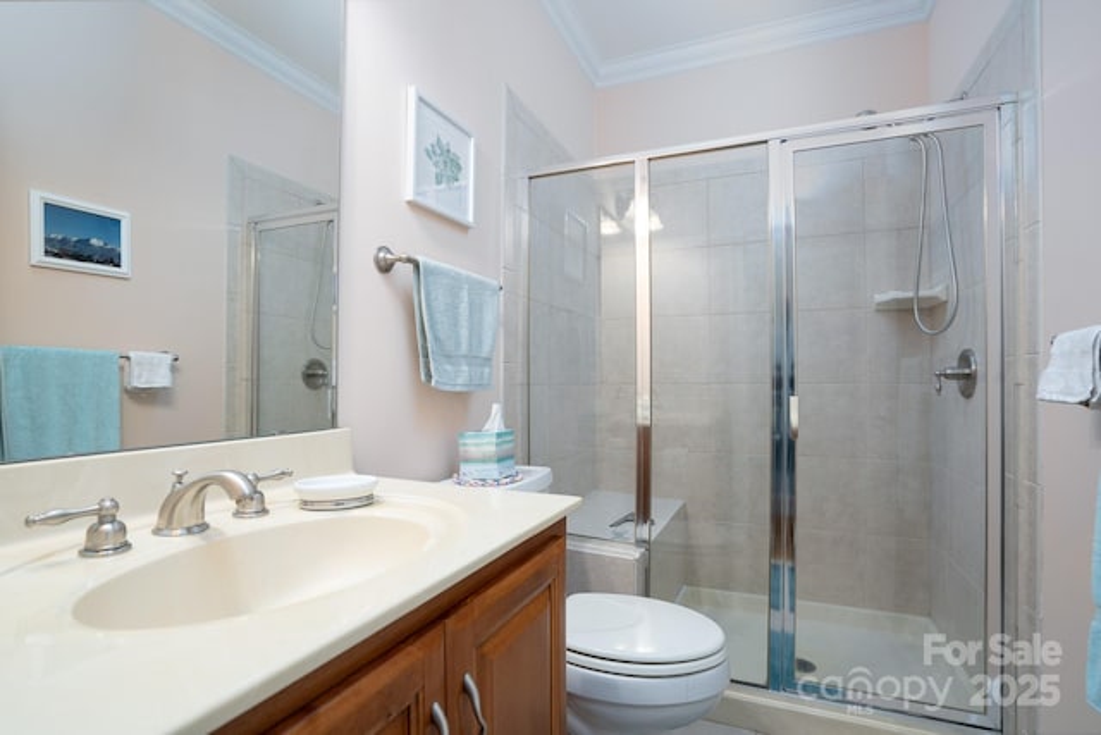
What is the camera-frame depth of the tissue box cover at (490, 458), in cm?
142.7
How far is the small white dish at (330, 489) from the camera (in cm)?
91.3
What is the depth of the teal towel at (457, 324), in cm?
142.5
